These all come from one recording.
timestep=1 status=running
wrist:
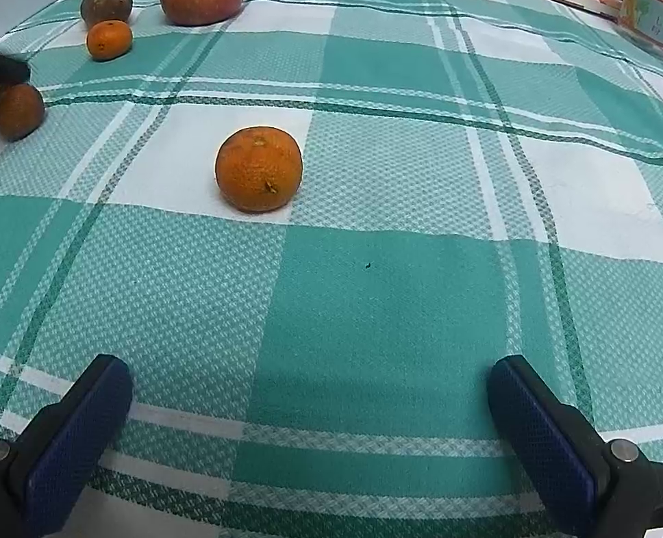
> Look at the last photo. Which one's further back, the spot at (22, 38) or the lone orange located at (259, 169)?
spot at (22, 38)
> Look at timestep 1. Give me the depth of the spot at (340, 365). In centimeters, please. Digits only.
11.6
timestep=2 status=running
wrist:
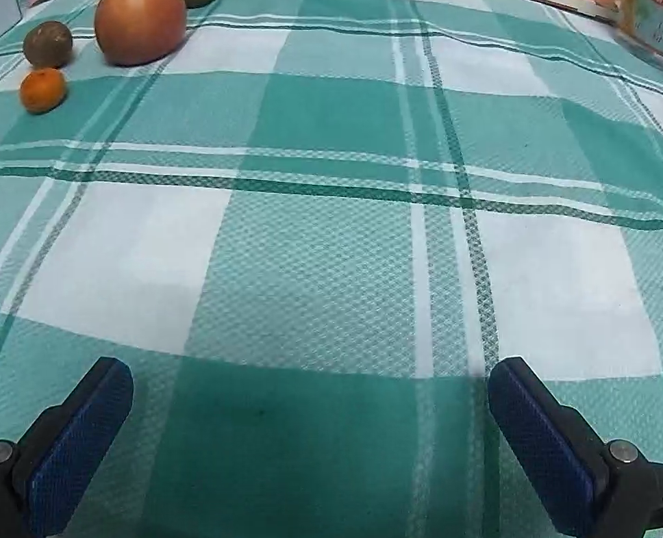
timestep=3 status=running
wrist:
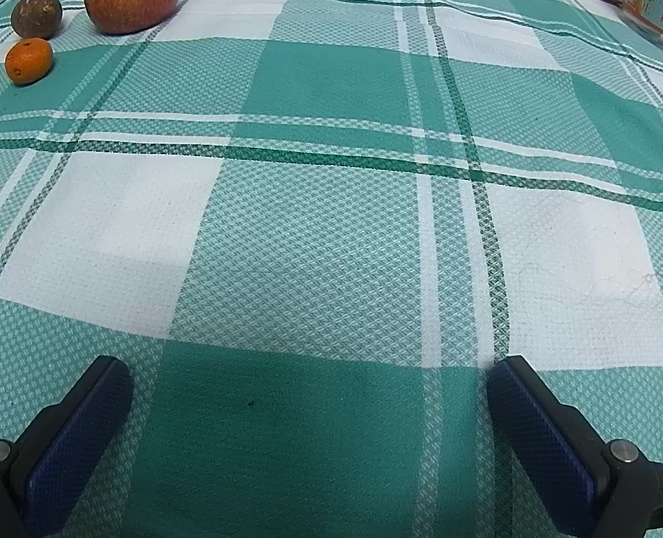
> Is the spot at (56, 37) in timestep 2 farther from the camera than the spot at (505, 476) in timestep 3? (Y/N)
Y
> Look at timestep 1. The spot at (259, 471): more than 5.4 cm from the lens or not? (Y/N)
Y
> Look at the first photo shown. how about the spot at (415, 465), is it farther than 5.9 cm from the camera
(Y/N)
Y
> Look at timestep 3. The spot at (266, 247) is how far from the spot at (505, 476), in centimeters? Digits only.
10.2
